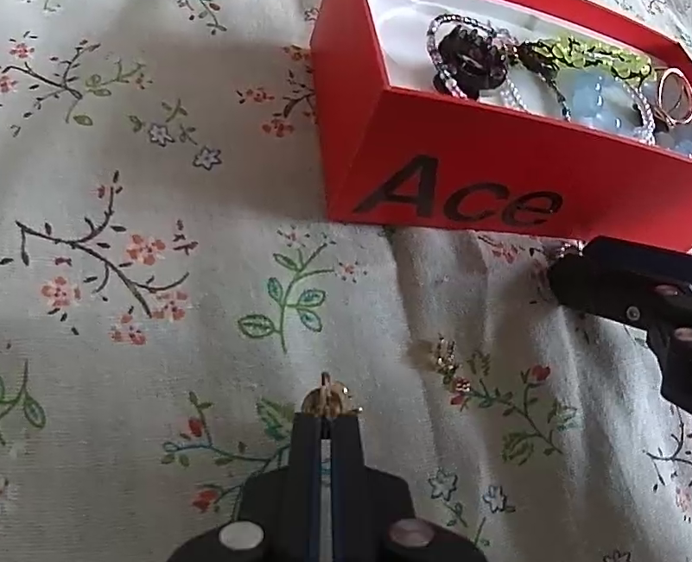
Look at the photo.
Judging by eye, the spot at (281, 35) is twenty-one centimetres from the camera.
The image puts the spot at (313, 234) at a depth of seventeen centimetres.
In camera coordinates, the spot at (553, 385) has a depth of sixteen centimetres.
The spot at (384, 403) has a depth from the camera of fifteen centimetres.
For the spot at (54, 9) versus the spot at (411, 330), the deeper object is the spot at (54, 9).
The distance from the spot at (384, 403) to the spot at (553, 385) is six centimetres.
